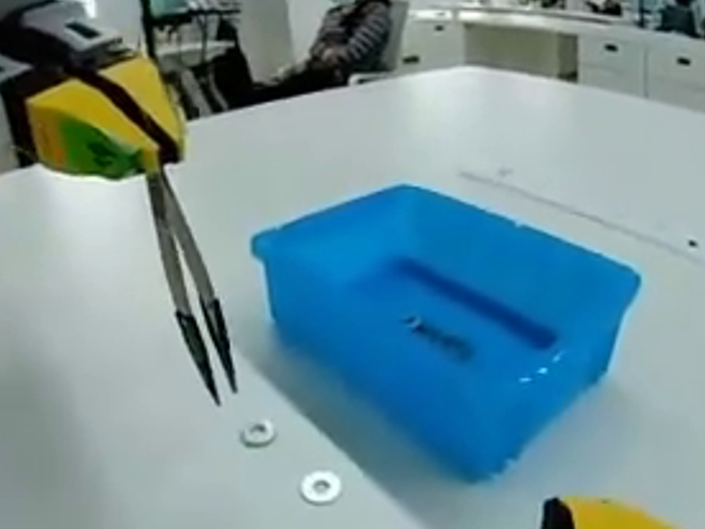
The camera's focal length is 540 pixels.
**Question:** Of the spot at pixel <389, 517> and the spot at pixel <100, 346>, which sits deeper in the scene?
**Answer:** spot at pixel <100, 346>

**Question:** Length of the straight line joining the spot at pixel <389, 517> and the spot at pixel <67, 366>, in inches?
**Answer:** 7.5

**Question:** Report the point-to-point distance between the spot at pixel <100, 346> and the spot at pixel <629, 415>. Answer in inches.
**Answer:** 11.1

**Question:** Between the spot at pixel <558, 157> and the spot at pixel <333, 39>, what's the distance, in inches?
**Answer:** 75.0

